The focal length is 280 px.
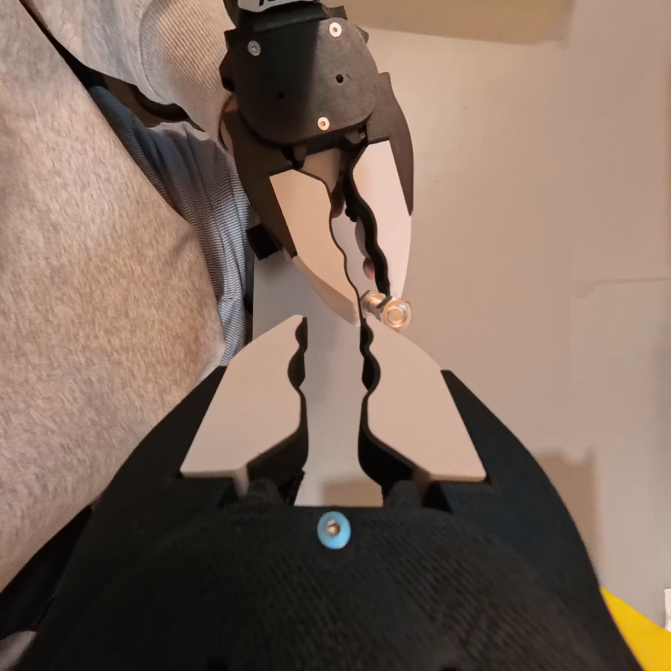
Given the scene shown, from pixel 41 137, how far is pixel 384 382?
0.28 metres

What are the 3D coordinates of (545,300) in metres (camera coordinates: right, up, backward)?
(0.218, 0.036, -0.292)

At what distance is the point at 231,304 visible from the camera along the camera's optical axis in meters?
0.34

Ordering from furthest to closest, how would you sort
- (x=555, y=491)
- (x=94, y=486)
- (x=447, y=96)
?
(x=447, y=96) > (x=94, y=486) > (x=555, y=491)

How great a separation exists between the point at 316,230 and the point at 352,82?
7.3 centimetres

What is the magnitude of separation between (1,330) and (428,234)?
32.3 cm

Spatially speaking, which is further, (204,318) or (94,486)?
(204,318)

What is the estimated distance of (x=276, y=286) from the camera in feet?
0.85

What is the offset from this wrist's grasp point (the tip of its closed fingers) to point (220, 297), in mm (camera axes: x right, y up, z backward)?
(-134, 37, -182)

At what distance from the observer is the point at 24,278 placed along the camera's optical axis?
0.585 ft

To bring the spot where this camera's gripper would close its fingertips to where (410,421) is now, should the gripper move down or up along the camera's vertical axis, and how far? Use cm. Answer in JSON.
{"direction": "down", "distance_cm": 3.1}

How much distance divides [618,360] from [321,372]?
1.051 feet

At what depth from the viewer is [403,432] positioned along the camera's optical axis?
0.240ft

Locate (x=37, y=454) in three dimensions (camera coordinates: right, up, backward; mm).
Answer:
(-159, -63, -150)

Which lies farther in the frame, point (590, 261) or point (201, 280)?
point (590, 261)

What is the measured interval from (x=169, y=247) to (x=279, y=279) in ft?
0.31

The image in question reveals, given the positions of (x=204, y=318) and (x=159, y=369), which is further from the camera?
(x=204, y=318)

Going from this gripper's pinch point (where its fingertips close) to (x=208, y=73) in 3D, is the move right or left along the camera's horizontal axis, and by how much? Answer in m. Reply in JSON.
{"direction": "left", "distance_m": 0.080}

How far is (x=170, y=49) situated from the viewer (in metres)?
0.18

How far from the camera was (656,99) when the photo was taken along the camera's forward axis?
307mm

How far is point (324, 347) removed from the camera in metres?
0.27

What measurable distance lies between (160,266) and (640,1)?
0.57 metres

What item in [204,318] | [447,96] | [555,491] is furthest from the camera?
[447,96]

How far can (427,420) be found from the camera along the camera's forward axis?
77 mm

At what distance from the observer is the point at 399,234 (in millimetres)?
161

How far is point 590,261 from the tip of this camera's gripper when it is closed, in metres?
0.32

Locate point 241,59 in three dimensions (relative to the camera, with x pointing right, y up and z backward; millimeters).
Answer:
(-43, 126, -128)
